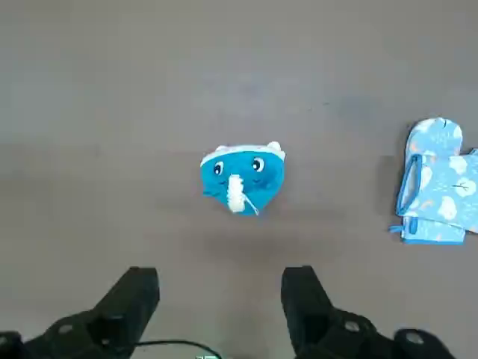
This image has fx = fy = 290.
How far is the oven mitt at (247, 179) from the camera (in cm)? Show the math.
Actual size: about 13.0 cm
Endpoints: (203, 183), (283, 176)
Size in pixels = sqrt((283 - 203)^2 + (183 - 176)^2) = 80 px
Depth = focal length * actual size / size in pixels = 290 * 13.0 / 80 = 47.1 cm
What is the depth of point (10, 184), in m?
0.63
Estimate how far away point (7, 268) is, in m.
0.66
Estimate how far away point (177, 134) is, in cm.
60.8
